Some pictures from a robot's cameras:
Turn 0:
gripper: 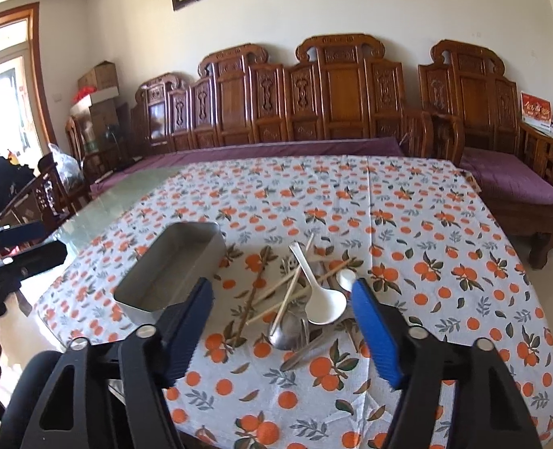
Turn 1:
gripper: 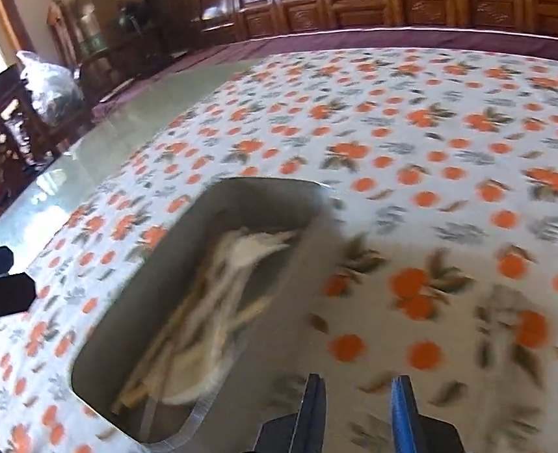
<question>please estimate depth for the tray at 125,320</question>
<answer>It's about 27.4 cm away.</answer>
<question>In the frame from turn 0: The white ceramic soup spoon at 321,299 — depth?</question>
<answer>It's 32.1 cm away.</answer>
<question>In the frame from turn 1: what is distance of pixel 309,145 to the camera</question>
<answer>44.9 cm, roughly.</answer>
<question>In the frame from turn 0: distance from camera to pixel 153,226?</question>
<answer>About 57.4 cm.</answer>
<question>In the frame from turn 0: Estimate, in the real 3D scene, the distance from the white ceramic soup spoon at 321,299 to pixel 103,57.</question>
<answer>Looks like 277.8 cm.</answer>
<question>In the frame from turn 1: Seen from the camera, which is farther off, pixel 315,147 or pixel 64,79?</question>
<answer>Pixel 64,79 is the more distant one.</answer>
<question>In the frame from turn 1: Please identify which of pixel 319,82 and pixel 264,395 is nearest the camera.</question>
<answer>Should be pixel 264,395.</answer>
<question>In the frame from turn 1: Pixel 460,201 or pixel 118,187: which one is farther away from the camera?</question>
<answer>Pixel 118,187 is further away.</answer>
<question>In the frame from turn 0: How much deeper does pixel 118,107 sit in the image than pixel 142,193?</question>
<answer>I'd say 102.2 cm.</answer>
